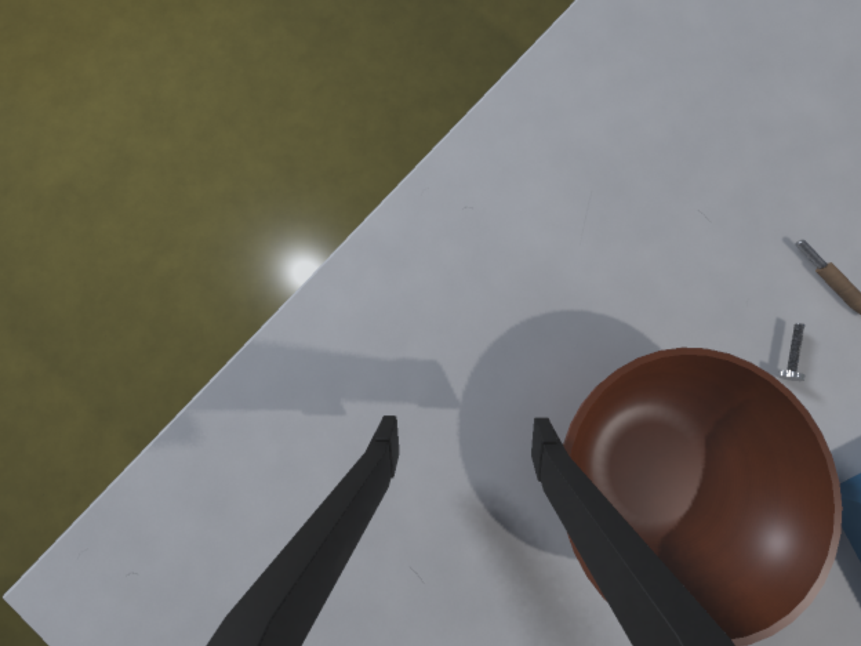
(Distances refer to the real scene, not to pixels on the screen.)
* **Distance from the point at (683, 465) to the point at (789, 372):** 2.8 inches
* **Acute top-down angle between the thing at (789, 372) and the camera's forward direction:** 17°
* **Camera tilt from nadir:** 9°
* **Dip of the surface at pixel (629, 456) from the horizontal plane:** 0°
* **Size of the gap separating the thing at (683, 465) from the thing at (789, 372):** 1.2 inches
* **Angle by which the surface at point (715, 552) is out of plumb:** 50°
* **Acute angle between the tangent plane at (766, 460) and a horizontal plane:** 50°
